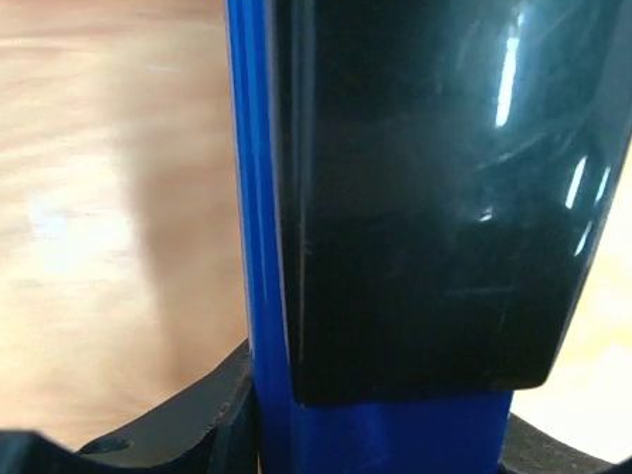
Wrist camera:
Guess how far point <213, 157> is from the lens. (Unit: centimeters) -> 15.7cm
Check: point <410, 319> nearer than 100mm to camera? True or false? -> true
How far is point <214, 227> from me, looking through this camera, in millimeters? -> 160mm
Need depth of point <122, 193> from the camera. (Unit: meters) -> 0.154m
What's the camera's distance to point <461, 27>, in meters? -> 0.051m
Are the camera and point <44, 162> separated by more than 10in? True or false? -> false
